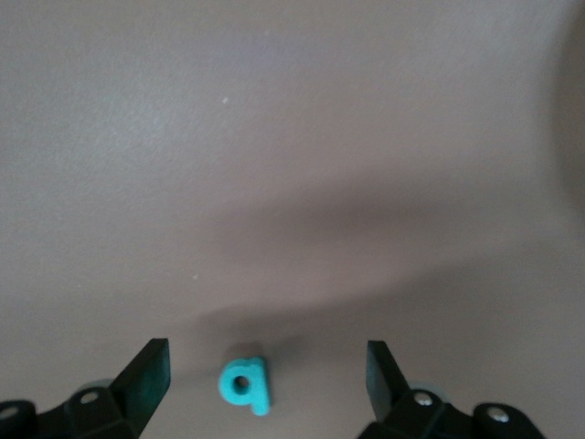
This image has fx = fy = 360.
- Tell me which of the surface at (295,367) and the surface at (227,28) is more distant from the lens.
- The surface at (295,367) is further.
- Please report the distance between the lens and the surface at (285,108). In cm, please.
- 18.1 centimeters.
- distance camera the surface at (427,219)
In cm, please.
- Depth: 19.1 centimeters.
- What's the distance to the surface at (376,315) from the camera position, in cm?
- 19.9 centimeters or so.
